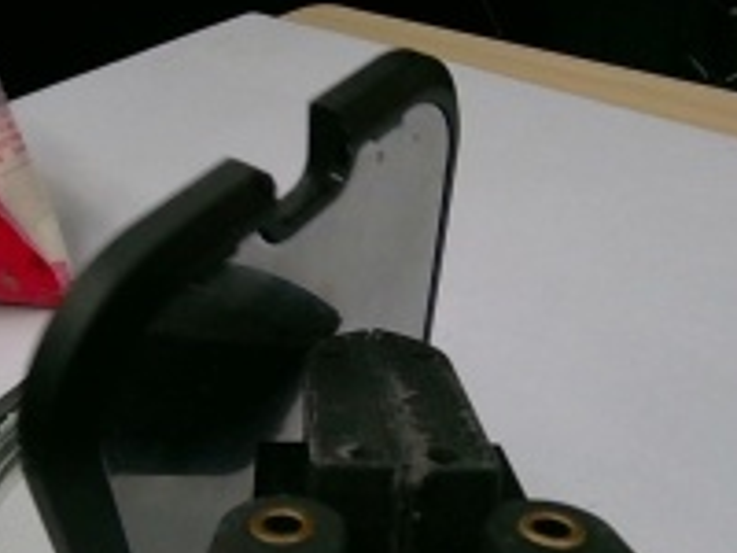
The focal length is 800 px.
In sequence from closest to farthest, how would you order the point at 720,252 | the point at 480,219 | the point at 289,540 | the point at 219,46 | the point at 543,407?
the point at 289,540 < the point at 543,407 < the point at 720,252 < the point at 480,219 < the point at 219,46

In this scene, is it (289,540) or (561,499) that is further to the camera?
(561,499)

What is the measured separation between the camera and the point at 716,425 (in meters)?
0.261

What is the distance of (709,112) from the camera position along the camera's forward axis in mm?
483

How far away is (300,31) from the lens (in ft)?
1.999

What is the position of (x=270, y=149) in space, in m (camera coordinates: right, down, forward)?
(-0.056, -0.071, 0.453)

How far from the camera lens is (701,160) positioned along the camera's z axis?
15.79 inches

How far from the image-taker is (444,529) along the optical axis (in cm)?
7.7

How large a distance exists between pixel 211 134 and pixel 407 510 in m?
0.423

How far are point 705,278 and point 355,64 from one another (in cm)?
29.3

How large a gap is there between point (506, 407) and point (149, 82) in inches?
15.20

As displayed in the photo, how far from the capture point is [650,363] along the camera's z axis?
0.940 ft

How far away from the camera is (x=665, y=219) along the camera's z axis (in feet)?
1.186

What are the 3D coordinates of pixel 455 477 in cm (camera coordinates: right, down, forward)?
(0.8, 1.9, 7.7)

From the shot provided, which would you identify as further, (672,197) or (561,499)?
(672,197)

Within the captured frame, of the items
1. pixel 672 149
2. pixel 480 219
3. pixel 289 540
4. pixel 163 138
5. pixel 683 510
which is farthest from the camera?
pixel 163 138

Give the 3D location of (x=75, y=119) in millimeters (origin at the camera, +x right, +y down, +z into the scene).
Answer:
(-190, -101, 510)

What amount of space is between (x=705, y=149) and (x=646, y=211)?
68 mm

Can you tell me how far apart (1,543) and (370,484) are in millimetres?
202

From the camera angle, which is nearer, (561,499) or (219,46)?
(561,499)

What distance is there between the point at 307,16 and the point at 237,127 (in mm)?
227

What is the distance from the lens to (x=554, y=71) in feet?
1.773

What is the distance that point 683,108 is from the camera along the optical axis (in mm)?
489
